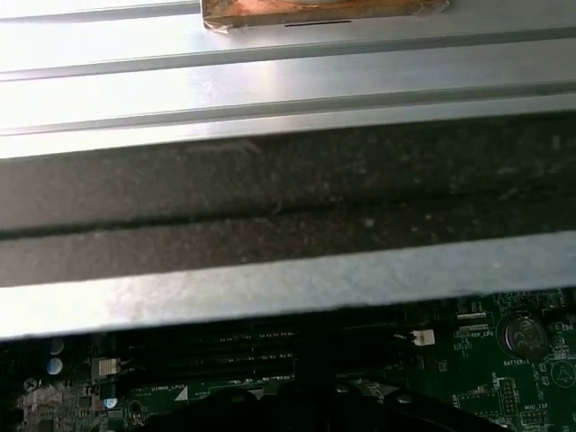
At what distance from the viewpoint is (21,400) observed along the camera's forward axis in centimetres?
17.1

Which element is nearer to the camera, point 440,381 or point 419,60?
point 440,381

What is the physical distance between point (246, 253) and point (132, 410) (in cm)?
17.6

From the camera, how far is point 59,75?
0.747 ft

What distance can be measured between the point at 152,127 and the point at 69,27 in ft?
0.302

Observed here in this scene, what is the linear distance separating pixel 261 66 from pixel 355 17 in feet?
0.233

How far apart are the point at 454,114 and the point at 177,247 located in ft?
0.768

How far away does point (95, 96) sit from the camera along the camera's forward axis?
0.740ft

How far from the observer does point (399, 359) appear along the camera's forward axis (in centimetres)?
17.3

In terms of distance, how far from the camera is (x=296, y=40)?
23.2 cm

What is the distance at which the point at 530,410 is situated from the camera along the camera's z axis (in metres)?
0.171

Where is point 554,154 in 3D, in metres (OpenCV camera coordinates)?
(0.027, -0.007, 0.036)

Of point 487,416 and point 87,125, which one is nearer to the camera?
point 487,416

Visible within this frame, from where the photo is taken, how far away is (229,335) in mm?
176

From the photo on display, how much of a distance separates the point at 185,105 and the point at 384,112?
0.126 m

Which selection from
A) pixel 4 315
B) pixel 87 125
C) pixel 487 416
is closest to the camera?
pixel 4 315

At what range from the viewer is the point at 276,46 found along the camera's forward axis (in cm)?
23.1

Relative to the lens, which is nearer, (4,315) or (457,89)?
(4,315)

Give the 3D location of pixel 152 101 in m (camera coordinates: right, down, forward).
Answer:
(-0.087, -0.076, 0.225)

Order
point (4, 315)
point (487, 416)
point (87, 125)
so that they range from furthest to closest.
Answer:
point (87, 125)
point (487, 416)
point (4, 315)

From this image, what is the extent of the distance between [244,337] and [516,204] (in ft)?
0.517

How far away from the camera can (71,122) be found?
22.3 cm

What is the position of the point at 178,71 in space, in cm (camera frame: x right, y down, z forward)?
(-7.1, -9.6, 22.9)
